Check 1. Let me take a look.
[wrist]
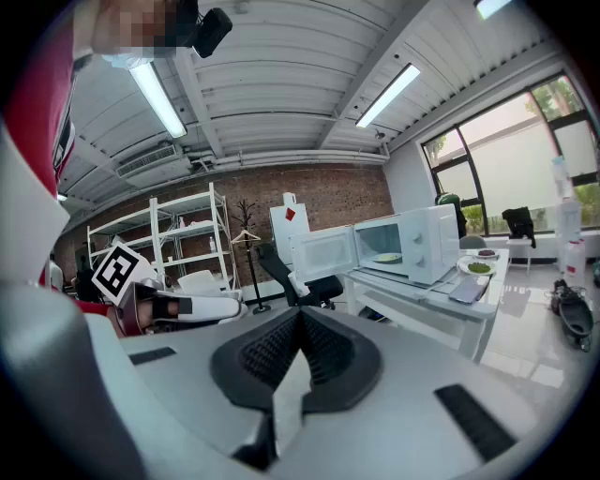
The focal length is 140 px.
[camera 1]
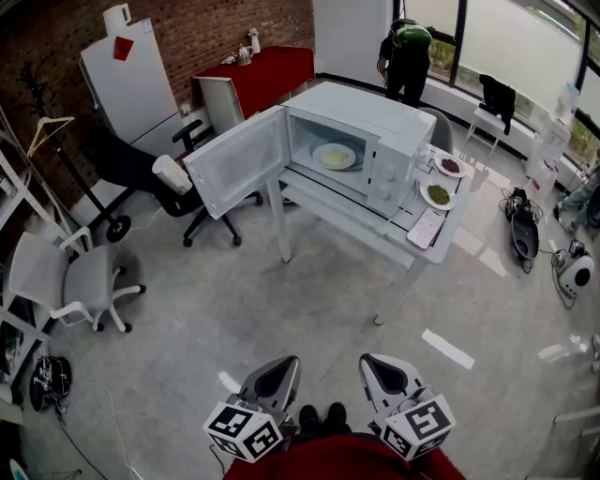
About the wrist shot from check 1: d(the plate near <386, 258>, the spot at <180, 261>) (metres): 2.15
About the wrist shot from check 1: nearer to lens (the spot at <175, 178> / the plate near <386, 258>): plate near <386, 258>
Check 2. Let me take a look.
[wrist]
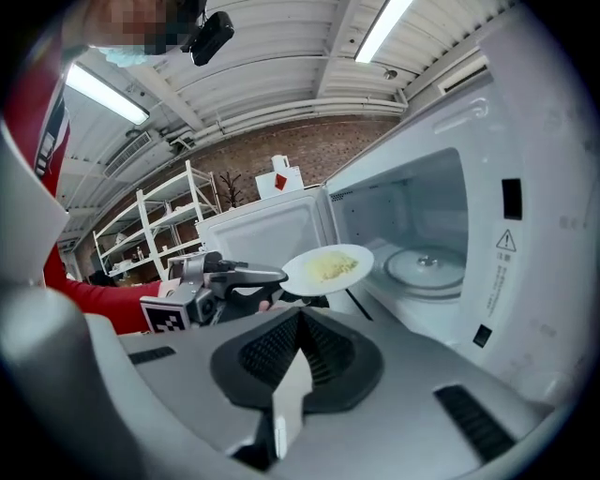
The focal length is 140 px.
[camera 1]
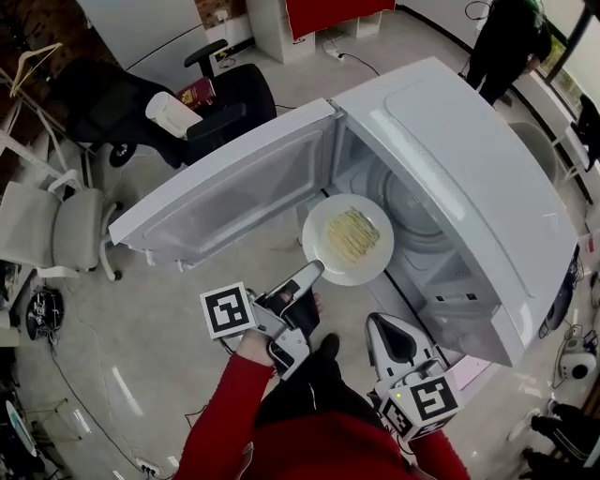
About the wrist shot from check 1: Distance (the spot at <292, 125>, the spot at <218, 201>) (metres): 1.69
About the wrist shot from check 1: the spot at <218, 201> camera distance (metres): 2.02
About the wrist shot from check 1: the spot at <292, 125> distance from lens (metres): 1.91
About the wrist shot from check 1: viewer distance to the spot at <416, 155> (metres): 2.12
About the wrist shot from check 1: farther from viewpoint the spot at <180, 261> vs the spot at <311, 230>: spot at <311, 230>
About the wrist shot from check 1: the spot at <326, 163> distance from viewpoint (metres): 2.69
